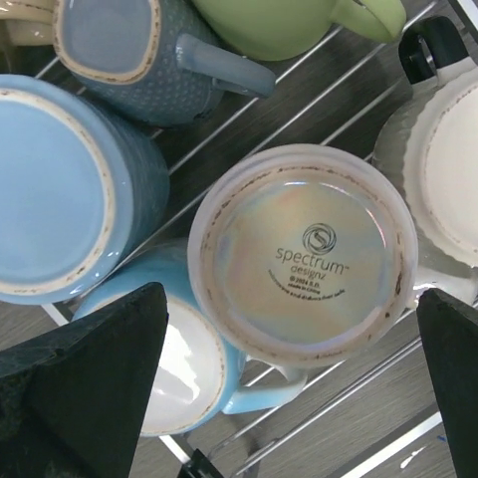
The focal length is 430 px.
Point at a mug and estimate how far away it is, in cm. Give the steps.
Position in the image: (138, 50)
Opposite edges: (63, 63), (255, 63)
Span in the image = 255 − 63 = 192 px
Actual span ≈ 8.3 cm
Distance from the camera = focal length × actual span / span in the image = 430 × 8.3 / 192 = 18.6 cm
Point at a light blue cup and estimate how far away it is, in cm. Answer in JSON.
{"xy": [30, 176], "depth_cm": 18.4}
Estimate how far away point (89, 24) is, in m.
0.171
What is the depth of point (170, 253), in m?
0.223
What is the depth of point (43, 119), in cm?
18.0
